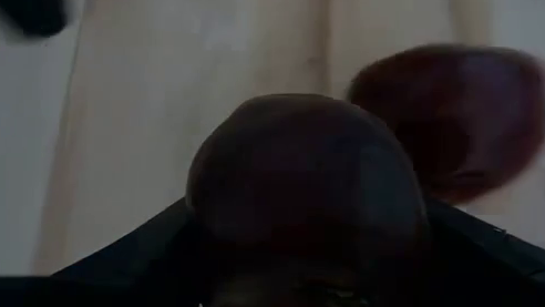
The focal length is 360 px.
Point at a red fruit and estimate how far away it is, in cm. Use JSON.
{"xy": [317, 229], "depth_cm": 6.9}
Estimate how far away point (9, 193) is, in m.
0.175
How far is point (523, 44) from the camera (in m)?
0.194
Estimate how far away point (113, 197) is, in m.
0.175
